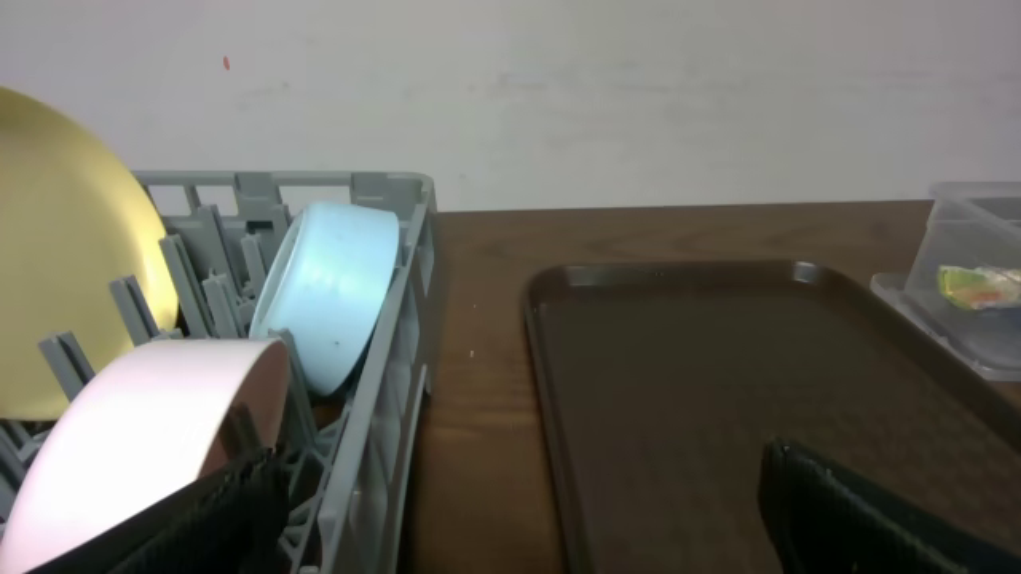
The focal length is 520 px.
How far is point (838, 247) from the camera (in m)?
0.546
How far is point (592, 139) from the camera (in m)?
0.583
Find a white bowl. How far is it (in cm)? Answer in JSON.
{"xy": [331, 271], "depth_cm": 26.7}
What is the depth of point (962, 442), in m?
0.316
